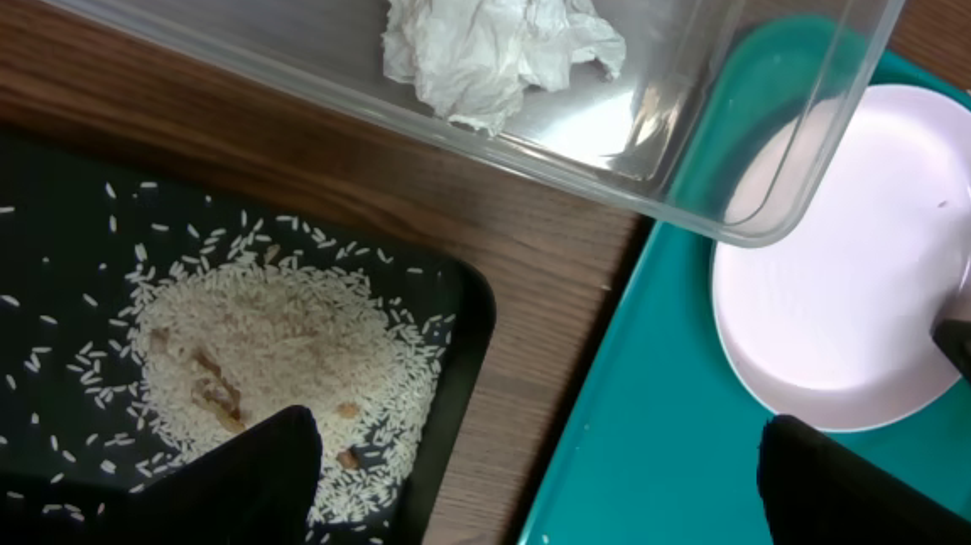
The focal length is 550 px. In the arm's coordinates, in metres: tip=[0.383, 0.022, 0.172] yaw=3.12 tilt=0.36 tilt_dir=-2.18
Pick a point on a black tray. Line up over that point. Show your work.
Black tray: pixel (54, 230)
Going straight down, the gripper lands at: (465, 255)
Error right in the picture ≈ -0.170 m
Error up in the picture ≈ 0.015 m
Picture right, in the arm's axes = (cos(yaw), sin(yaw)) = (cos(3.12), sin(3.12)) = (-1.000, 0.022)
Picture up, in the arm's axes = (-sin(yaw), cos(yaw)) = (-0.022, -1.000)
Move = error right · picture right + error up · picture up = -0.170 · (-1.000, 0.022) + 0.015 · (-0.022, -1.000) = (0.170, -0.019) m
Goal = tip + move = (0.383, 0.022) + (0.170, -0.019) = (0.553, 0.003) m
Length of the move = √(0.170² + (-0.019)²) = 0.171 m
Lined up before the move (within 0.02 m)? 0.171 ≥ 0.02, so no
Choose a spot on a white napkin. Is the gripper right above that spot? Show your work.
White napkin: pixel (493, 27)
Going straight down, the gripper lands at: (465, 255)
Error right in the picture ≈ 0.009 m
Error up in the picture ≈ 0.097 m
Picture right, in the arm's axes = (cos(yaw), sin(yaw)) = (cos(3.12), sin(3.12)) = (-1.000, 0.022)
Picture up, in the arm's axes = (-sin(yaw), cos(yaw)) = (-0.022, -1.000)
Move = error right · picture right + error up · picture up = 0.009 · (-1.000, 0.022) + 0.097 · (-0.022, -1.000) = (-0.011, -0.097) m
Goal = tip + move = (0.383, 0.022) + (-0.011, -0.097) = (0.372, -0.075) m
Length of the move = √((-0.011)² + (-0.097)²) = 0.098 m
Lined up (within 0.02 m)? 0.098 ≥ 0.02, so no
